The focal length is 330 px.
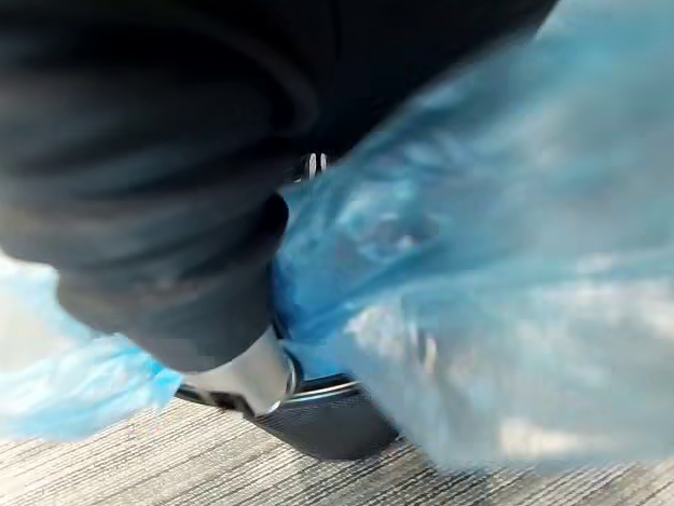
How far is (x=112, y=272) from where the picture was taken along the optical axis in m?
0.062

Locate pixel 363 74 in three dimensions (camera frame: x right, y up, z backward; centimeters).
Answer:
(0.5, 3.6, -6.8)

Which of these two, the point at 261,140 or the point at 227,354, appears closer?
the point at 261,140

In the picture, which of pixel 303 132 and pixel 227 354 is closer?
pixel 303 132

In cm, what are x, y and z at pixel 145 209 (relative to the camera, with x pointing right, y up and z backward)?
(-3.8, 0.8, -6.3)

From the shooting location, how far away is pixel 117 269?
61 mm

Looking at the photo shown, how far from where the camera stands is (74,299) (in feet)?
0.219

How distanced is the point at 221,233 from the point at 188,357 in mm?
41

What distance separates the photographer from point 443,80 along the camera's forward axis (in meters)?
0.102

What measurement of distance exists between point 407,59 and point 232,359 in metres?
0.087

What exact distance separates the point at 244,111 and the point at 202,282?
1.39 inches

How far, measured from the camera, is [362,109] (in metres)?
0.073

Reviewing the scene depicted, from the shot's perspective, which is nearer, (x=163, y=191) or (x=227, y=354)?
(x=163, y=191)

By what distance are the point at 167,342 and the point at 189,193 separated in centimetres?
4.0

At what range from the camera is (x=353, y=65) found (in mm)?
71

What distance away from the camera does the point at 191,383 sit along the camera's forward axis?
0.098 meters

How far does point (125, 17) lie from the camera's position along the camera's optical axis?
0.147 feet
